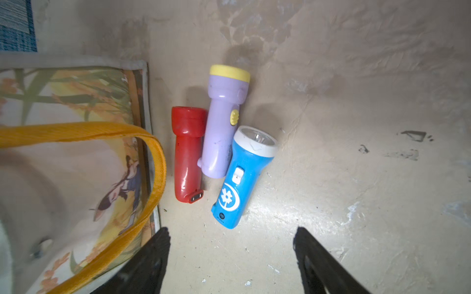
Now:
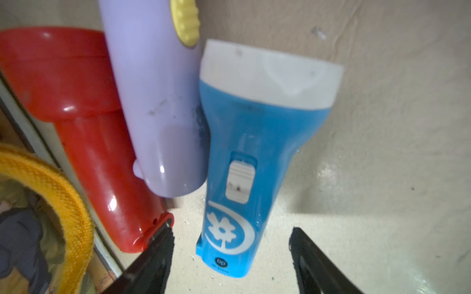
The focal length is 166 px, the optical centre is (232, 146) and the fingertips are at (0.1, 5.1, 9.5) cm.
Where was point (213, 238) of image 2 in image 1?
[221, 201]
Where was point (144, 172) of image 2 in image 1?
[203, 163]
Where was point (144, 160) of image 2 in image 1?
[205, 158]
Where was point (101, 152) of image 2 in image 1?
[189, 151]
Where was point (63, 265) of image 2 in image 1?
[149, 197]
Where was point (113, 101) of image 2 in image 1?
[200, 134]
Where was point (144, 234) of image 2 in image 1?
[190, 193]
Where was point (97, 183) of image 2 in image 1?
[182, 162]
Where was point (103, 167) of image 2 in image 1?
[188, 157]
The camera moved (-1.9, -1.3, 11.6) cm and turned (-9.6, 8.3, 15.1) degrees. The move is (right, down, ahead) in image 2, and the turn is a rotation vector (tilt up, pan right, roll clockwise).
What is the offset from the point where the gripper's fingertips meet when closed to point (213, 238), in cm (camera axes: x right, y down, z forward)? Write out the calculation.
In image 1: (221, 201)
Lens distortion: small
Without the rotation = (221, 201) rotated by (9.6, -8.3, -15.1) degrees = (209, 176)
Shift in y = 176 − 238 = -62 px
Pixels from centre = 176 − 146 = 30 px
Depth = (focal length × move down − pixels from centre × move ahead) ÷ shift = (166 × (-1.3) − 30 × 11.6) ÷ (-62) = (-215.8 − 348) ÷ (-62) = -563.8 ÷ (-62) = 9.1 cm
Right of the camera ≈ -1.1 cm
Down from the camera ≈ 4.7 cm
Offset = (right, down, depth) − fingertips = (-1.1, 4.7, 9.1) − (0.1, 5.1, 9.5) = (-1.2, -0.4, -0.4) cm
Between the fingers? yes
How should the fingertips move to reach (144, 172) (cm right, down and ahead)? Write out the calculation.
In image 1: (203, 163)
Lens distortion: small
Without the rotation = (203, 163) rotated by (9.6, -8.3, -15.1) degrees = (180, 146)
Shift in x = 180 − 144 = 36 px
Pixels from centre = 180 − 232 = -52 px
Depth = (focal length × move right − pixels from centre × move ahead) ÷ shift = (166 × (-1.9) − (-52) × 11.6) ÷ 36 = (-315.4 − (-603.2)) ÷ 36 = 287.8 ÷ 36 = 8.0 cm
Right of the camera = (x − centre x) × depth ÷ focal length = (144 − 232) × 8.0 ÷ 166 = -4.2 cm
Down from the camera = (y − centre y) × depth ÷ focal length = (172 − 146) × 8.0 ÷ 166 = 1.3 cm
Offset = (right, down, depth) − fingertips = (-4.2, 1.3, 8.0) − (0.1, 5.1, 9.5) = (-4.3, -3.8, -1.5) cm
Between the fingers? no
